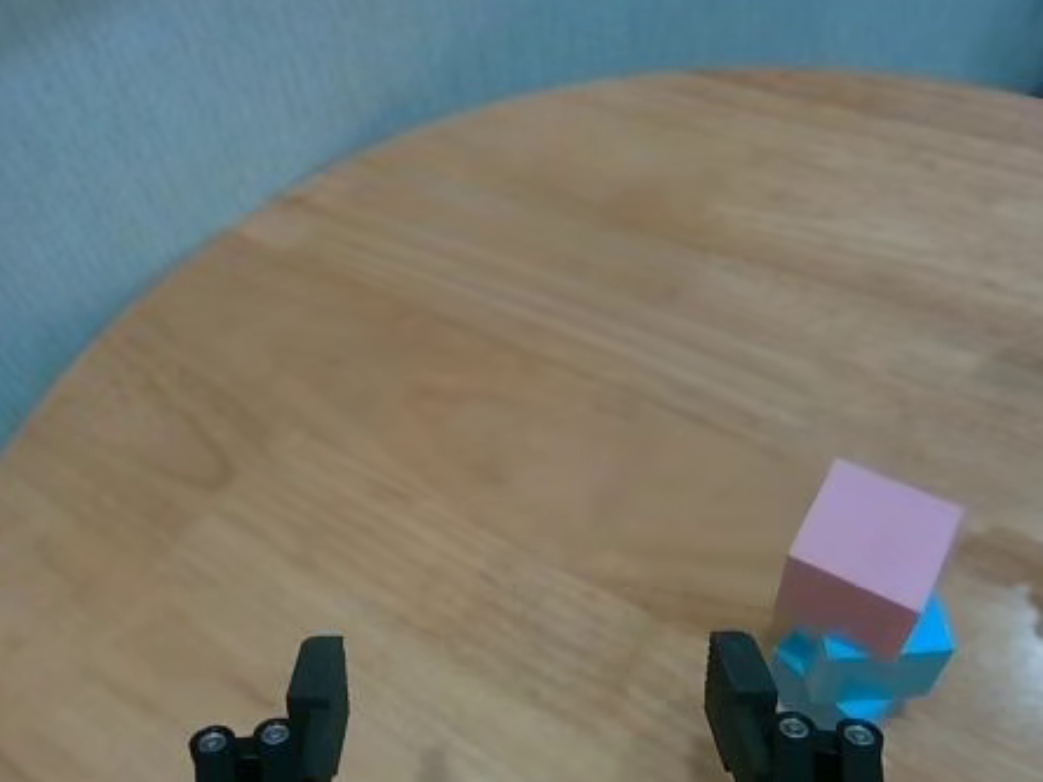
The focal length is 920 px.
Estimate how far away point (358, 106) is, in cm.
46.5
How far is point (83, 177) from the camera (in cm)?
39.0
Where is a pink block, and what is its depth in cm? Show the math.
Position in the image: (872, 541)
Endpoints: (837, 633), (897, 482)
Span in pixels = √((897 - 837)² + (633 - 482)²) = 162 px
Real span ≈ 3.8 cm
Distance from the camera = focal length · real span / span in pixels = 920 · 3.8 / 162 = 21.6 cm
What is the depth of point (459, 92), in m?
0.505
